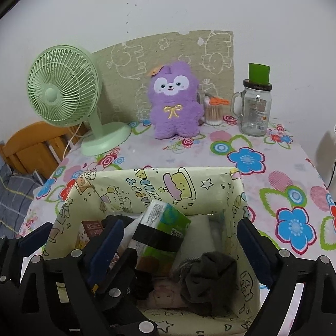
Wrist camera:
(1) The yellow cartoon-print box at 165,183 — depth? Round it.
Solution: 7 inches
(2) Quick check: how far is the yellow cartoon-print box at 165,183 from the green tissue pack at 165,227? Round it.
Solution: 2 inches
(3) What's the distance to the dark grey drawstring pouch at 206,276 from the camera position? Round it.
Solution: 4 inches
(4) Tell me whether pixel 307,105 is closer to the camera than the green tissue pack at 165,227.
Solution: no
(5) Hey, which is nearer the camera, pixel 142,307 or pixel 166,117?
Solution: pixel 142,307
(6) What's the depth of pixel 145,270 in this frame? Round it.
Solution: 5 inches
